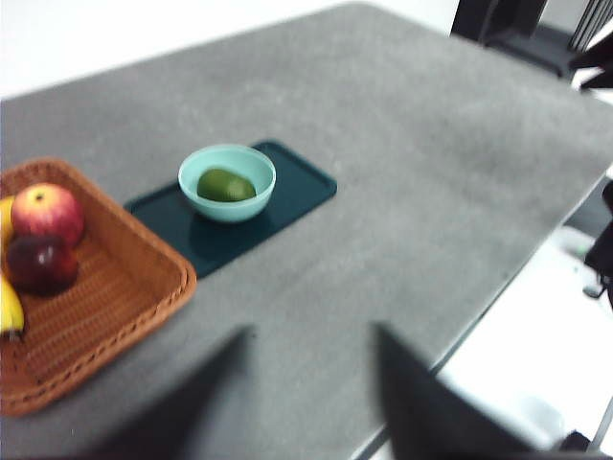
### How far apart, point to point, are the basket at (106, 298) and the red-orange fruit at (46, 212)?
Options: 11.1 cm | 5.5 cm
11.1 cm

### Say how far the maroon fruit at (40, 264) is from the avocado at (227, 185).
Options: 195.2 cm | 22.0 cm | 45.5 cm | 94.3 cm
22.0 cm

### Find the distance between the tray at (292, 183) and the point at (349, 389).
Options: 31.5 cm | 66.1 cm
31.5 cm

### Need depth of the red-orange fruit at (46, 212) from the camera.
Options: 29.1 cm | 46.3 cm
46.3 cm

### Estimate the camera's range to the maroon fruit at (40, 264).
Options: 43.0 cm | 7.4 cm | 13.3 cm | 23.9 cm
43.0 cm

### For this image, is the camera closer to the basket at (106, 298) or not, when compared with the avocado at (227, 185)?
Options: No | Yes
Yes

